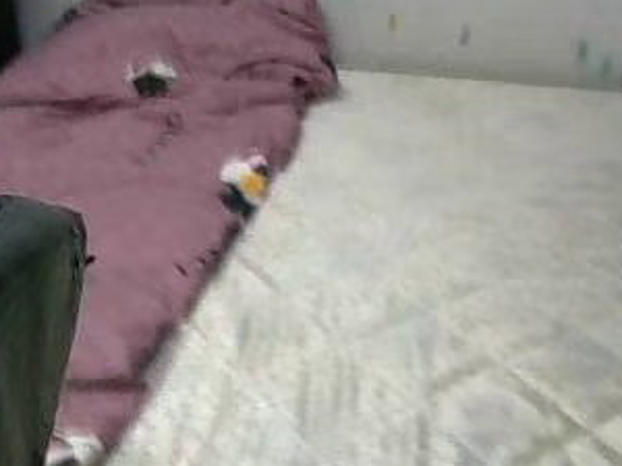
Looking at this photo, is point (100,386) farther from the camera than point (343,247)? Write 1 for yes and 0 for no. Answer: 0
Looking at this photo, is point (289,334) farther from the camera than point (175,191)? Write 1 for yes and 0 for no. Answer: 0
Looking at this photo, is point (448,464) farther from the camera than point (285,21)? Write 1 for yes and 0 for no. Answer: 0
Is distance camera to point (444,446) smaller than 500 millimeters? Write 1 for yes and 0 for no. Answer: 0
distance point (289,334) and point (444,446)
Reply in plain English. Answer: My estimate is 177 millimeters.
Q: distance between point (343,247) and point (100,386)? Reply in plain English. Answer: My estimate is 307 millimeters.
